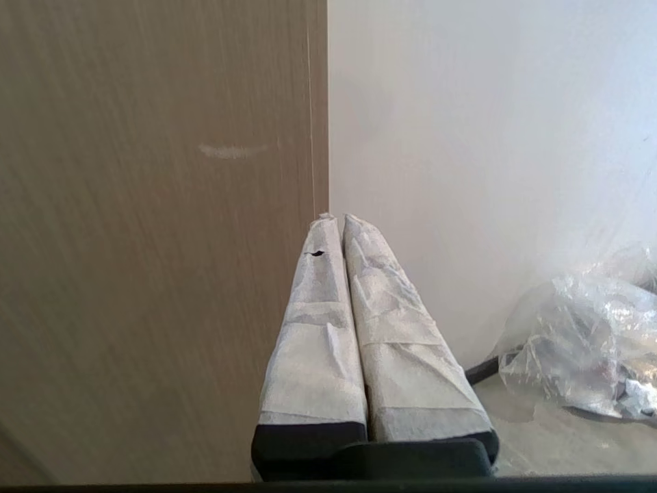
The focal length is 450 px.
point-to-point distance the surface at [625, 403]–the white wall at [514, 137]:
57.9 cm.
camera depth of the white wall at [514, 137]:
54.3 cm.
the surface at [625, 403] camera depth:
81.5 cm.
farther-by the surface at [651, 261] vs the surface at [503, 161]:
43.2 cm.
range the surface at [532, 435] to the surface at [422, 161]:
60.2 cm.
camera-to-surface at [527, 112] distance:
52.9 cm.
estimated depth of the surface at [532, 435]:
81.8 cm.
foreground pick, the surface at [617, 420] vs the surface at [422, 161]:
The surface at [422, 161].
